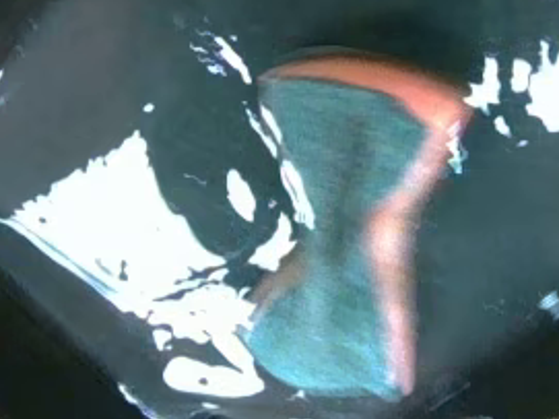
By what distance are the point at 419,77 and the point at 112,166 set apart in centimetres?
10.6

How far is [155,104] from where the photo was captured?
0.681 feet

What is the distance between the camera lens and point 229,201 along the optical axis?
21.3cm

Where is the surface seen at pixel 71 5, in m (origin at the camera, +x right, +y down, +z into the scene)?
(-0.061, -0.060, 0.202)

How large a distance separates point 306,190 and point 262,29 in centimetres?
5.3

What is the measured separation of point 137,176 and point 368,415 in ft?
0.365

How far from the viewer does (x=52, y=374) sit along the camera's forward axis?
23.6cm

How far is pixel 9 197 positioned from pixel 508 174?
162 mm

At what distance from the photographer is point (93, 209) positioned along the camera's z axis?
226mm

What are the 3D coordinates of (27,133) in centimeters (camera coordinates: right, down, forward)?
(-8.0, -2.4, 22.2)

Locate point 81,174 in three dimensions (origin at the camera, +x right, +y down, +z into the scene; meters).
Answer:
(-0.063, -0.011, 0.222)

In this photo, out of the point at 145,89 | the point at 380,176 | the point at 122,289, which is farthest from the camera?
the point at 122,289

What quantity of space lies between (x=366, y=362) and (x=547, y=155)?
7.6cm

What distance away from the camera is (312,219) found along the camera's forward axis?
168 millimetres

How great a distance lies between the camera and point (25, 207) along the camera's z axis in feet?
0.762

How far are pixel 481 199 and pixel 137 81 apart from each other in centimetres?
10.8

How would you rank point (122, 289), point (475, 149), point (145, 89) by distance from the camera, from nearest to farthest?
point (475, 149), point (145, 89), point (122, 289)

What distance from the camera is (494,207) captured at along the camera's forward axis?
191mm

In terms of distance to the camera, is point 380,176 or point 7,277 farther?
point 7,277

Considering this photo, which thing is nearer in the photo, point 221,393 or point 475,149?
point 475,149

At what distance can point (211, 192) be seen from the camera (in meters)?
0.213

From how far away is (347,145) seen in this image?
0.528 feet

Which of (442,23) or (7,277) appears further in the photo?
(7,277)
